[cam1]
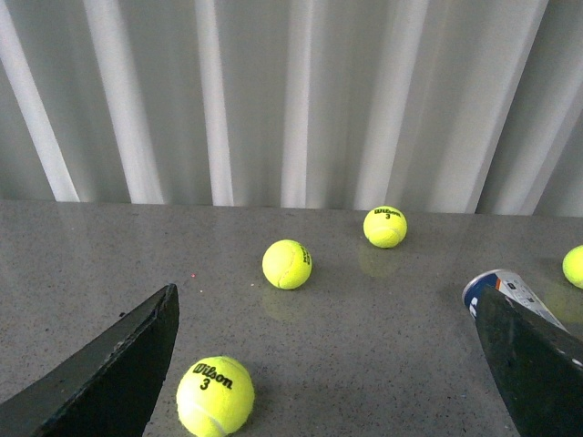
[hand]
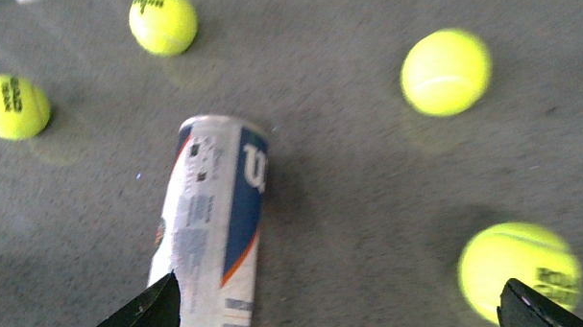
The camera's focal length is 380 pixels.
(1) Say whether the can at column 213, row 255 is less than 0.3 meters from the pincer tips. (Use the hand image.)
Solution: Yes
